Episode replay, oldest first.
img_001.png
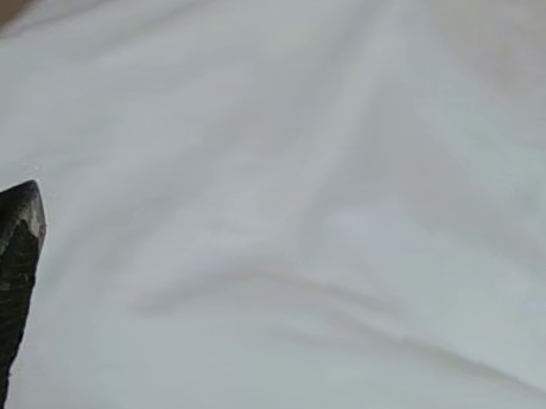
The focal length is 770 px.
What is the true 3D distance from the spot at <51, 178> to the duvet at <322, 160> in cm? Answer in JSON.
{"answer_cm": 21}
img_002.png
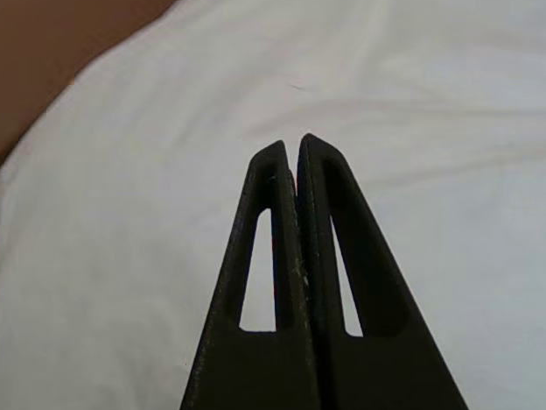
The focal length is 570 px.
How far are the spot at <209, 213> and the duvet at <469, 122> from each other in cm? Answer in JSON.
{"answer_cm": 21}
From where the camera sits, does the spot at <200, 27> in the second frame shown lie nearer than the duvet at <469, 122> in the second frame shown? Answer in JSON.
{"answer": false}
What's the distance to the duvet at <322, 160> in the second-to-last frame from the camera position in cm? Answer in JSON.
{"answer_cm": 57}
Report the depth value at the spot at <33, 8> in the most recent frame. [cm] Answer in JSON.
{"answer_cm": 142}
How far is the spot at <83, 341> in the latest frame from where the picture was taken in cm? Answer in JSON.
{"answer_cm": 39}
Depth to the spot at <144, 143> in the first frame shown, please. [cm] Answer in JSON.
{"answer_cm": 47}
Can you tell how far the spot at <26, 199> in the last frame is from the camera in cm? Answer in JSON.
{"answer_cm": 46}
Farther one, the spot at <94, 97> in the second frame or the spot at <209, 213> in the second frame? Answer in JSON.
{"answer": "spot at <94, 97> in the second frame"}
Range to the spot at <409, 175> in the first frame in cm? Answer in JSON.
{"answer_cm": 62}
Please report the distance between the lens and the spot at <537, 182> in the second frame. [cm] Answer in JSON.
{"answer_cm": 37}
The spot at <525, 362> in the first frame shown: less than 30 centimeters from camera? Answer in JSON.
{"answer": false}
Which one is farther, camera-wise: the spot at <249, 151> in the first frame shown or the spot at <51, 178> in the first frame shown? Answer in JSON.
{"answer": "spot at <249, 151> in the first frame shown"}
